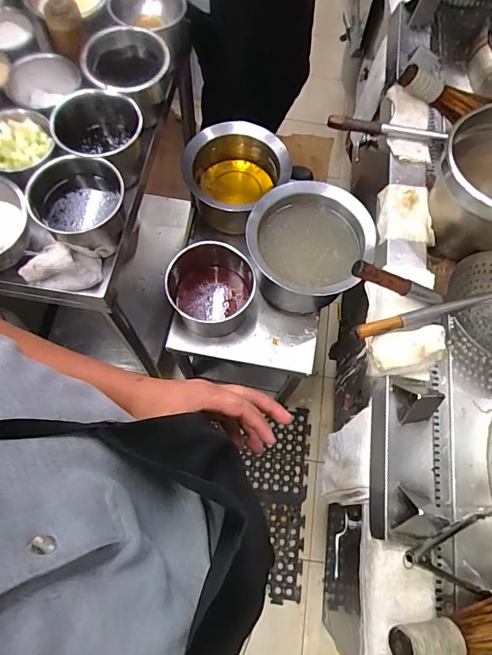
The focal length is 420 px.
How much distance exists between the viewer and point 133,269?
1429 mm

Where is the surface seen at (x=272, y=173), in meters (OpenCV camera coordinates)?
(0.071, -0.413, 1.112)

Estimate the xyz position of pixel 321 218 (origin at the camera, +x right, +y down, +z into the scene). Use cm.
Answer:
(17.7, -25.8, 98.0)

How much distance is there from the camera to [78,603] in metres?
0.21

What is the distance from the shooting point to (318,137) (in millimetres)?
1954

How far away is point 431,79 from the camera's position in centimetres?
90.7

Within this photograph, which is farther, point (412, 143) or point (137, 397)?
point (412, 143)

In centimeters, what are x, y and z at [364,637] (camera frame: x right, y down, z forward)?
(17.1, 44.6, 59.8)

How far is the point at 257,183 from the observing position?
1.14 meters

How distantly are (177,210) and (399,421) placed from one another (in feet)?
3.81

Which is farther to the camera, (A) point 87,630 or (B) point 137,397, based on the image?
(B) point 137,397

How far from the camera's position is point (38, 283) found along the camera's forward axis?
69.7 cm

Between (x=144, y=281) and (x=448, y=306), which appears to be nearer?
(x=448, y=306)

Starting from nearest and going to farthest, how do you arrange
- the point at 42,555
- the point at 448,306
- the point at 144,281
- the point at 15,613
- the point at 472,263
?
1. the point at 15,613
2. the point at 42,555
3. the point at 448,306
4. the point at 472,263
5. the point at 144,281

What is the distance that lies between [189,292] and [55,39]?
23.32 inches

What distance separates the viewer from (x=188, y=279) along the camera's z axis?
1.08 m

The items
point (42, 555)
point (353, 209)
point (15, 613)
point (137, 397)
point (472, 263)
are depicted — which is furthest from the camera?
point (353, 209)

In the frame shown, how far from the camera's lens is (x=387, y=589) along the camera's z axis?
1.961 ft

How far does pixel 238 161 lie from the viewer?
1.13 metres

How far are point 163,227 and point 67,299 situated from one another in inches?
32.47

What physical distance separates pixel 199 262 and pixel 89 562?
0.89 m

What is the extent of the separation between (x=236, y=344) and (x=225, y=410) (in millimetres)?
627

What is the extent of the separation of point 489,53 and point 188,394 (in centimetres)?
114.0
